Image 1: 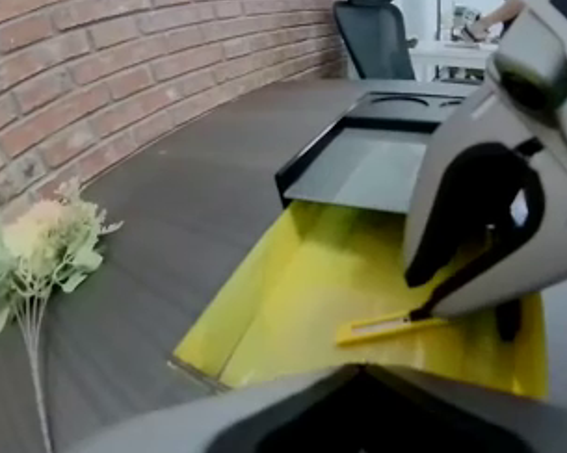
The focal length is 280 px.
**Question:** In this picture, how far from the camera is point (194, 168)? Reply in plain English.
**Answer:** Point (194, 168) lies at roughly 48.3 centimetres from the camera.

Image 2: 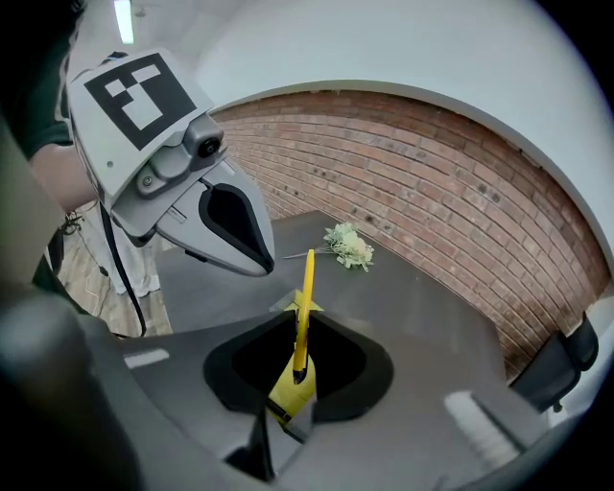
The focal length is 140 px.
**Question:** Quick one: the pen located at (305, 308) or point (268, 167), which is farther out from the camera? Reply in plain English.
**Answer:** Of point (268, 167) and the pen located at (305, 308), the more distant from the viewpoint is point (268, 167).

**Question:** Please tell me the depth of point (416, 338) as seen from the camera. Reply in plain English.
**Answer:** The z-distance from the camera to point (416, 338) is 29.2 centimetres.

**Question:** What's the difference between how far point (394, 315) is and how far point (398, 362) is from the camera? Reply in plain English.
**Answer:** In this image, point (394, 315) is behind point (398, 362) by roughly 11.0 centimetres.

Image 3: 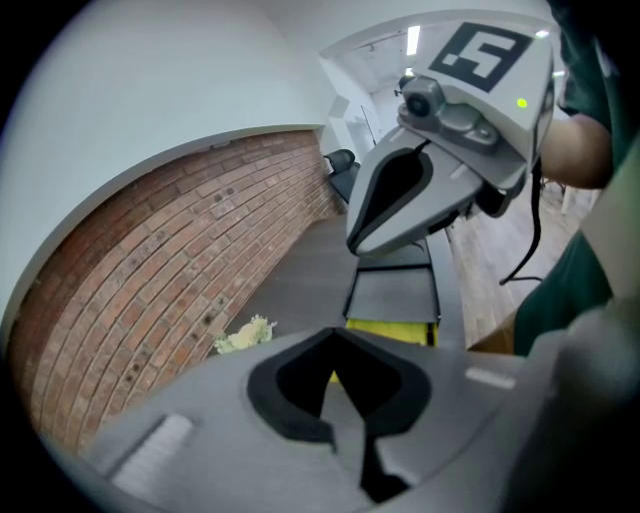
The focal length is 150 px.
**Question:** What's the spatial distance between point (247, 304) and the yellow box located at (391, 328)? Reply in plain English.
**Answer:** The vector from point (247, 304) to the yellow box located at (391, 328) has a length of 60.7 centimetres.

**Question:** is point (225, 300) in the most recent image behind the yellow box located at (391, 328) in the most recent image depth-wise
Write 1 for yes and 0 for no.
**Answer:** 1

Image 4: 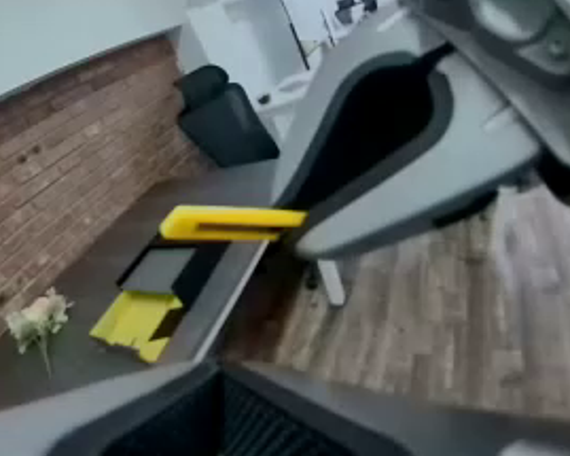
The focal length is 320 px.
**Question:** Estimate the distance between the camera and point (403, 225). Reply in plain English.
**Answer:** From where the picture was taken, point (403, 225) is about 11.9 centimetres away.

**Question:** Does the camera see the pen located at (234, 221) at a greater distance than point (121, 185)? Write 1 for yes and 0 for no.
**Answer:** 0

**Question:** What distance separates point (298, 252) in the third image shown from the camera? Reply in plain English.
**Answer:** Point (298, 252) in the third image shown lies at roughly 82.4 centimetres from the camera.

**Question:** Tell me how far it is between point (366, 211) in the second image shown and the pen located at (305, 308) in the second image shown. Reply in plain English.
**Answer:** Point (366, 211) in the second image shown and the pen located at (305, 308) in the second image shown are 68.6 centimetres apart.

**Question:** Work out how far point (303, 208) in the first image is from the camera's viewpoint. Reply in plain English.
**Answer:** The camera is separated from point (303, 208) in the first image by 25.8 centimetres.

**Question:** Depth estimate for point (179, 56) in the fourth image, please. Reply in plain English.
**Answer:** Along the camera's viewing axis, point (179, 56) in the fourth image is 162.4 centimetres out.

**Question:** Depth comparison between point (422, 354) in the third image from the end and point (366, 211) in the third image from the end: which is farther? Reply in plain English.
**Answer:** For point (422, 354) in the third image from the end versus point (366, 211) in the third image from the end, the deeper object is point (366, 211) in the third image from the end.

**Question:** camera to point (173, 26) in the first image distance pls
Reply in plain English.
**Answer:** Point (173, 26) in the first image is at a depth of 61.5 centimetres.

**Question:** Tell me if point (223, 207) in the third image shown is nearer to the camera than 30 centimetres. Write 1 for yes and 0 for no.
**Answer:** 0

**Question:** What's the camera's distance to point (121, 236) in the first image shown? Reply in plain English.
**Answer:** Point (121, 236) in the first image shown appears at a camera distance of 36.7 centimetres.

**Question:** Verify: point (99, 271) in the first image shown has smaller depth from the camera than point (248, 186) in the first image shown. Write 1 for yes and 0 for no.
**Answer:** 1

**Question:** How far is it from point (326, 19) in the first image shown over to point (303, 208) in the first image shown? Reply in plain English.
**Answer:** A straight line from point (326, 19) in the first image shown to point (303, 208) in the first image shown would be 123.6 centimetres long.

